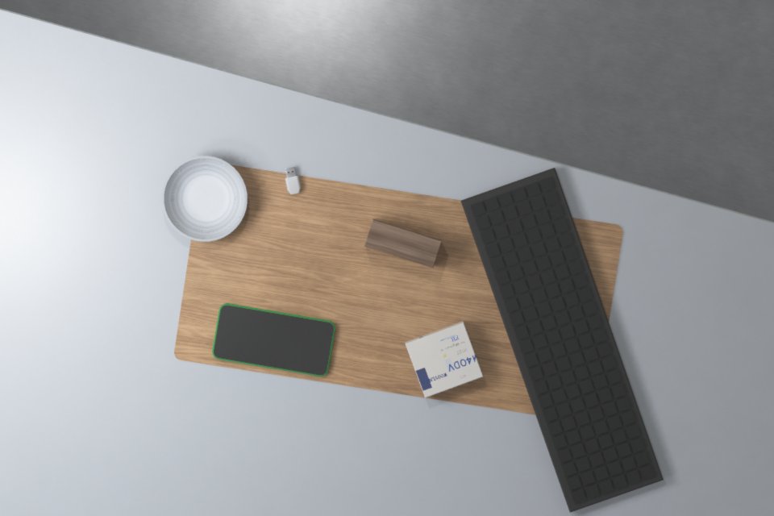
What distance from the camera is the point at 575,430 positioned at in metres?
2.744

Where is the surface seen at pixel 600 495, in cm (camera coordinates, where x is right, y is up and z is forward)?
(28.0, -31.1, 275.1)

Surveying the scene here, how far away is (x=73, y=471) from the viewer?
2.765m

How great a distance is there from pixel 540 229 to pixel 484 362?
19.0 cm

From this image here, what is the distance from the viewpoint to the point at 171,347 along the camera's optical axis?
2757mm

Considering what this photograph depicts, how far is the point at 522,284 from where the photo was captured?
273.6 cm

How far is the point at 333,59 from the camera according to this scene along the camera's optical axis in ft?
11.274

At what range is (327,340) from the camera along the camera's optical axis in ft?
9.015

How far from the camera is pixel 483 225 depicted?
273.2 cm

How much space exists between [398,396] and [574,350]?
23.8cm

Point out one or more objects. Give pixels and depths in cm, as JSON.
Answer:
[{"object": "block", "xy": [403, 243], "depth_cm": 270.4}, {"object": "keyboard", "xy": [562, 339], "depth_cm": 274.2}]

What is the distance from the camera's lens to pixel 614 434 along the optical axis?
2744mm

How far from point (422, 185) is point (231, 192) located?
250 millimetres

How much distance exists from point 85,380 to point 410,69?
932mm

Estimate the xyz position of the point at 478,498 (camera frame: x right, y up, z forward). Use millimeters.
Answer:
(121, -317, 2766)
